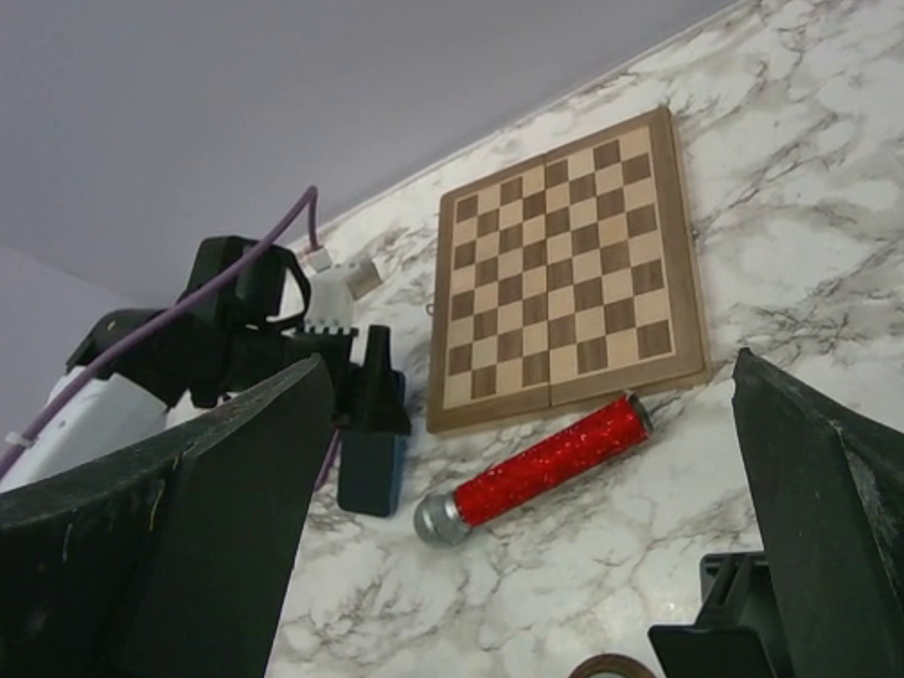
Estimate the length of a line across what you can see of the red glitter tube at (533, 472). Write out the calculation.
Physical span ≈ 22.9 cm
Opposite edges: (417, 532), (646, 415)
Span in the image = √((646 - 417)² + (532 - 415)²) = 257 px
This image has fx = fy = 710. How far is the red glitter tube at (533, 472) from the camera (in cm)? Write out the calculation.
Depth = focal length × physical span / span in the image = 710 × 22.9 / 257 = 63.3 cm
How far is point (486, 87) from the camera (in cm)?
82.5
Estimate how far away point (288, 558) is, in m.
0.127
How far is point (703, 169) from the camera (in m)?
0.686
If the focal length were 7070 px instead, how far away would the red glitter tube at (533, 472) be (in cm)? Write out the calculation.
Depth = focal length × physical span / span in the image = 7070 × 22.9 / 257 = 630.0 cm
